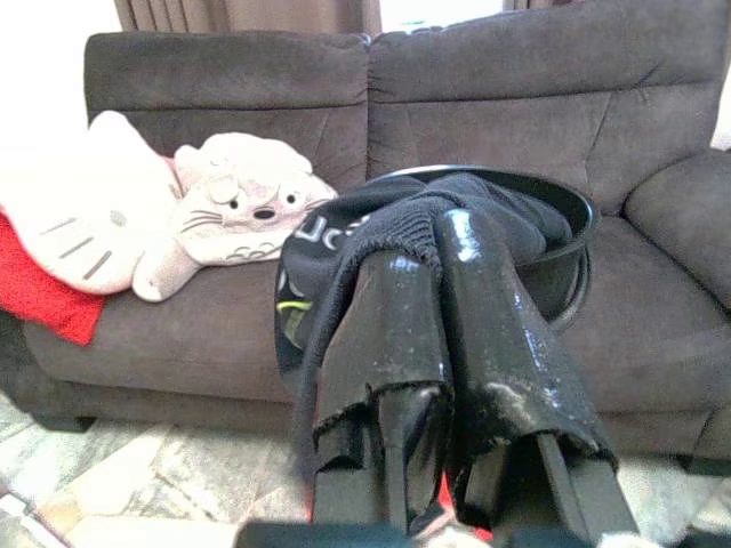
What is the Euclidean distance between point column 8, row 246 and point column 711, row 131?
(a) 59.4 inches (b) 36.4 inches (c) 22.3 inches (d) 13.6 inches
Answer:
a
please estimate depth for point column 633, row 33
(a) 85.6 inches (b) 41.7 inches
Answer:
b
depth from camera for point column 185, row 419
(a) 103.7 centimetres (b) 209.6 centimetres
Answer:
a
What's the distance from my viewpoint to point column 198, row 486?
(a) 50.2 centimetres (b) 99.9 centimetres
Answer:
b
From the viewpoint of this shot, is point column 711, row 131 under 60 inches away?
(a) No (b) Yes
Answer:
b
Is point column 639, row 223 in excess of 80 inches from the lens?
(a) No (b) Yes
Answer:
a
